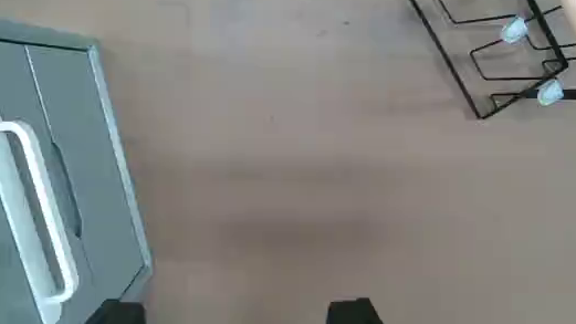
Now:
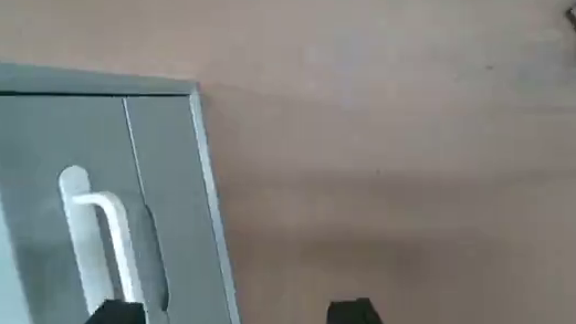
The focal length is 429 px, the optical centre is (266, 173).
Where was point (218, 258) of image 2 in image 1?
[126, 200]
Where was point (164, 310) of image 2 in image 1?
[78, 236]
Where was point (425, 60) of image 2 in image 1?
[294, 18]
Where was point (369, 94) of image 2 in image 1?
[250, 48]
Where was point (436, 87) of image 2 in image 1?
[304, 41]
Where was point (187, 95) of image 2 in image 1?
[86, 50]
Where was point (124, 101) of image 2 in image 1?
[26, 49]
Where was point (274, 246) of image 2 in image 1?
[177, 186]
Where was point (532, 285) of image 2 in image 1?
[386, 200]
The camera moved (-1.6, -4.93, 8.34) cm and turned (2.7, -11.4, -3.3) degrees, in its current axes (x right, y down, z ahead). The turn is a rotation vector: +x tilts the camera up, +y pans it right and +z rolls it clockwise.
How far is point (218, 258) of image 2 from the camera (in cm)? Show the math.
Same point in image 1: (126, 200)
Lens distortion: small
With the camera's turn undone = (126, 200) rotated by (-2.7, 11.4, 3.3) degrees = (214, 213)
Parallax in y = 213 - 258 = -45 px
Pixels from centre = 213 - 173 = 40 px
Depth = (focal length * move down - pixels from centre * move ahead) / parallax = (429 * (-4.93) - 40 * 8.34) / (-45) = (-2114.97 - 333.6) / (-45) = -2448.57 / (-45) = 54.4 cm
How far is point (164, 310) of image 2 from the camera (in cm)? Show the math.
Same point in image 1: (78, 236)
Lens distortion: small
With the camera's turn undone = (78, 236) rotated by (-2.7, 11.4, 3.3) degrees = (168, 244)
Parallax in y = 244 - 310 = -66 px
Pixels from centre = 244 - 173 = 71 px
Depth = (focal length * move down - pixels from centre * move ahead) / parallax = (429 * (-4.93) - 71 * 8.34) / (-66) = (-2114.97 - 592.14) / (-66) = -2707.11 / (-66) = 41.0 cm
